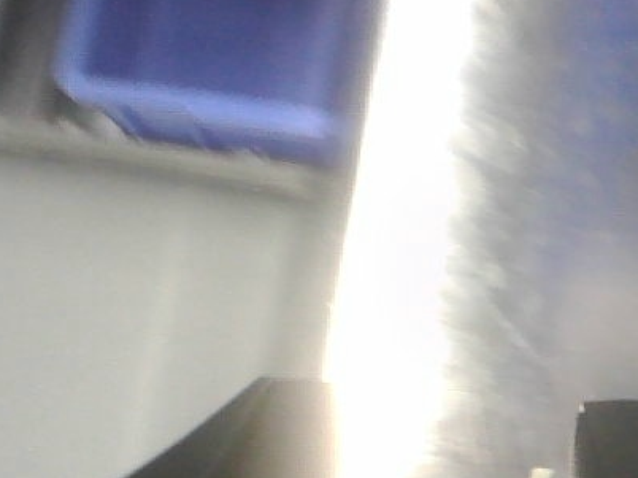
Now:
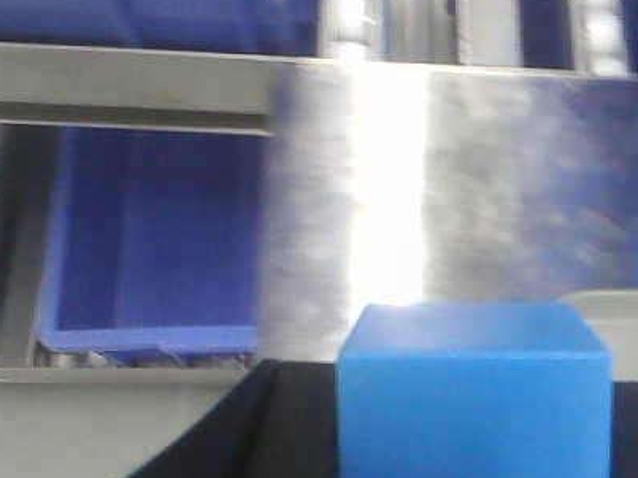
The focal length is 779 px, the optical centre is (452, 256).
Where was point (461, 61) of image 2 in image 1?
out of view
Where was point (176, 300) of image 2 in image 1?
[197, 80]
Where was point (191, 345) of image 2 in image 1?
[221, 114]
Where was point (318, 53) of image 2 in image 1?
out of view
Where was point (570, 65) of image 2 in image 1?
out of view
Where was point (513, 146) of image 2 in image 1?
out of view
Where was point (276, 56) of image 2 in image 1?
out of view
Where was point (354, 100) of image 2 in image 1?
out of view
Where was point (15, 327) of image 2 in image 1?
[17, 80]
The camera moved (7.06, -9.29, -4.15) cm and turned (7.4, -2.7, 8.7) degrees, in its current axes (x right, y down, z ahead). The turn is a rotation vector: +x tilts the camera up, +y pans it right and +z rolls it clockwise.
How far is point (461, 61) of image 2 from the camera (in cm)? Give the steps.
Match in image 1: out of view, so can't triangulate
Depth by eye ≈ 47.4 cm
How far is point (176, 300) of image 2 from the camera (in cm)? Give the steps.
Match in image 1: (197, 80)
Lens distortion: small
With the camera's turn undone = (197, 80) rotated by (-7.4, 2.7, -8.7) degrees = (226, 221)
Disparity in y = 221 - 300 = -79 px
Pixels from centre = 221 - 256 = -35 px
Depth = (focal length * move down - pixels from centre * move ahead) / disparity = (779 * (-9.29) - (-35) * (-4.15)) / (-79) = (-7236.91 - 145.25) / (-79) = -7382.16 / (-79) = 93.4 cm
